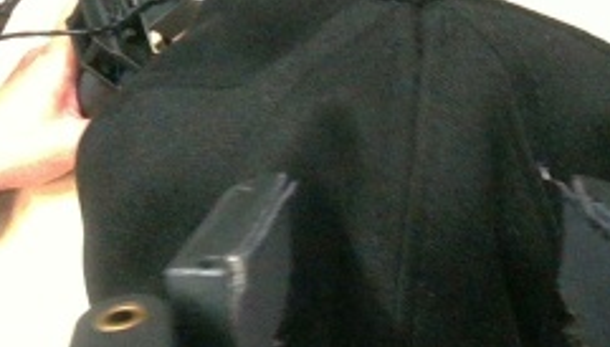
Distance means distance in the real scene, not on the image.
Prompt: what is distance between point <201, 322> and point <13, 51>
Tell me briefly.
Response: Somewhere around 41.2 centimeters.

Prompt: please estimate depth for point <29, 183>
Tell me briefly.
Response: I'd say 38.5 centimeters.

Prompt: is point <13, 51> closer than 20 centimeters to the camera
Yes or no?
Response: No.

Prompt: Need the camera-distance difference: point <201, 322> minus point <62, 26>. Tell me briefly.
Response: I'd say -33.2 centimeters.

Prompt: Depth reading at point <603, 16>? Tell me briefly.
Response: I'd estimate 42.1 centimeters.

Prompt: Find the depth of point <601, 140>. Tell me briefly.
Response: About 12.5 centimeters from the camera.

